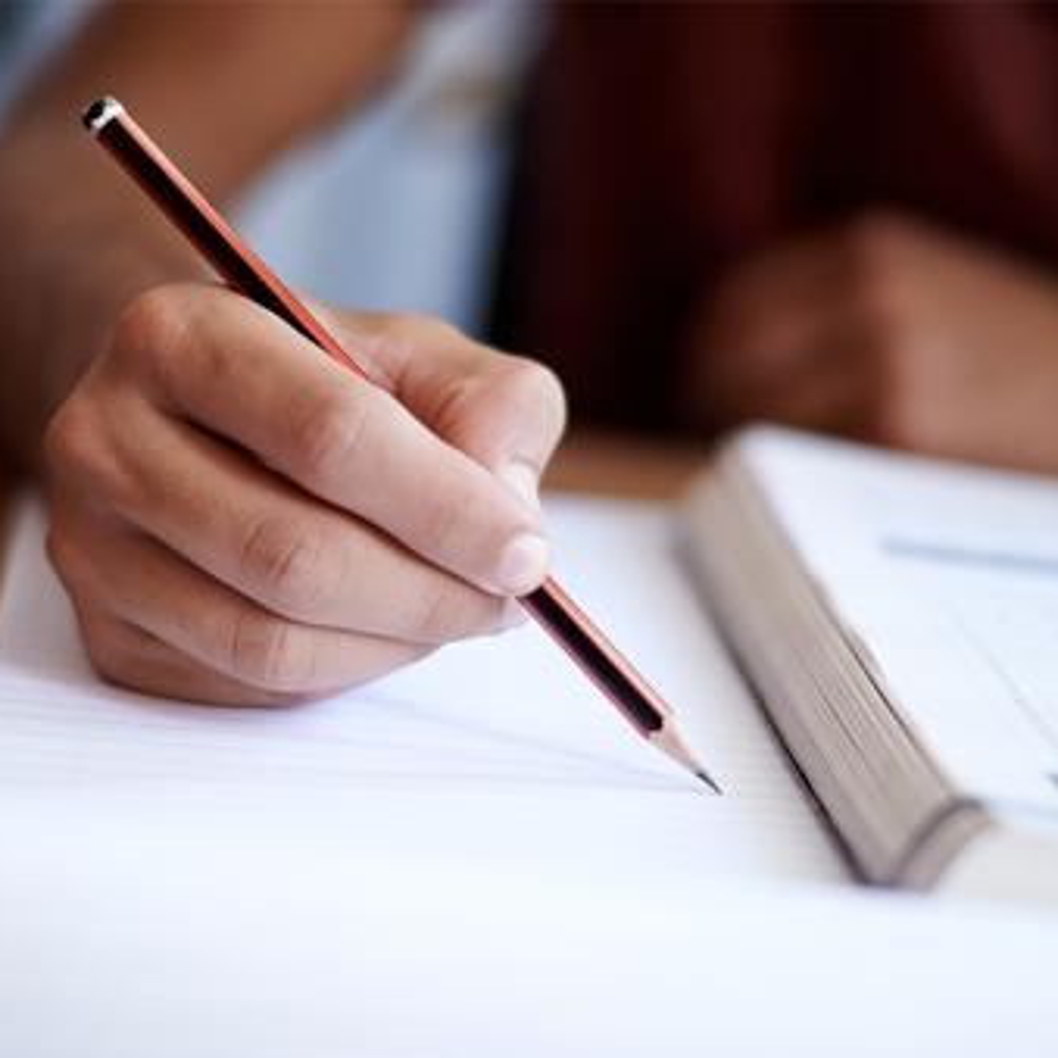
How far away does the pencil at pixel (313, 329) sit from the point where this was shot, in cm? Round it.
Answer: around 44 cm
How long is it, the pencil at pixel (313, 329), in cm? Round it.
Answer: around 17 cm
